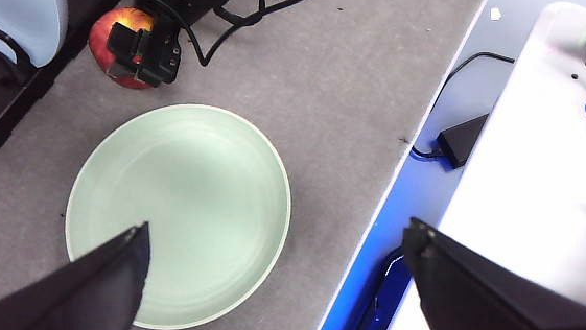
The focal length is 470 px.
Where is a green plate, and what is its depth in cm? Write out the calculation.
Location: (190, 169)
Edge pixels: (109, 136), (255, 287)
Span in pixels = √((255 − 109)² + (287 − 136)²) = 210 px
Actual span ≈ 19.5 cm
Distance from the camera = focal length × actual span / span in pixels = 470 × 19.5 / 210 = 43.6 cm
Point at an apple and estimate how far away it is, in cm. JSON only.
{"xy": [137, 19], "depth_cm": 45.0}
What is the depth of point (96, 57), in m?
0.449
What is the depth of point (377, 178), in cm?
44.0
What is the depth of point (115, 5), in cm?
53.5
